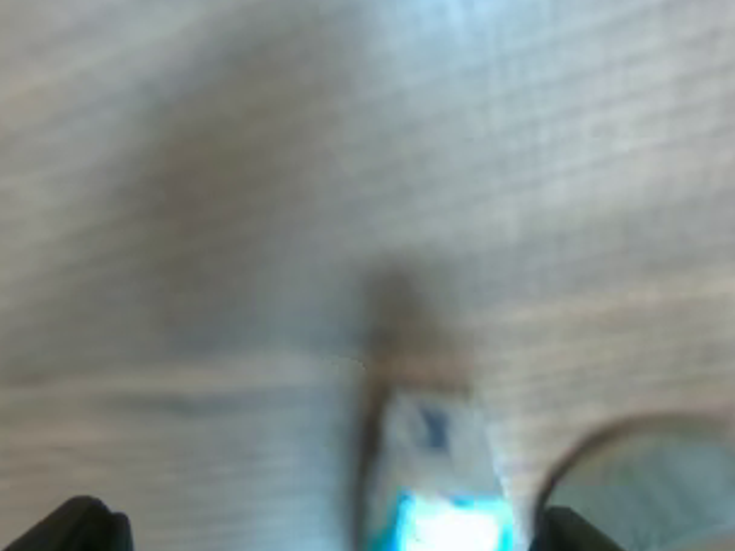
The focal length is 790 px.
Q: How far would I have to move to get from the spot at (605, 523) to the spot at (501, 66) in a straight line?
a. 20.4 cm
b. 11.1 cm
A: b.
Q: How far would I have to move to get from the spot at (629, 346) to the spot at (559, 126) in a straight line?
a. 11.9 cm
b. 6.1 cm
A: b.
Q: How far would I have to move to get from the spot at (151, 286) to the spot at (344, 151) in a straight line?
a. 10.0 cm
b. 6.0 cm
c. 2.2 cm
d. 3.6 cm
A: b.
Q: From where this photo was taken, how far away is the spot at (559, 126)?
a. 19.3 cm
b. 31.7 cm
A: a.
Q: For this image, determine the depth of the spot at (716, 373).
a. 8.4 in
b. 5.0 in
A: a.
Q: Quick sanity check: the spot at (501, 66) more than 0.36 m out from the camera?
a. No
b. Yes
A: a.
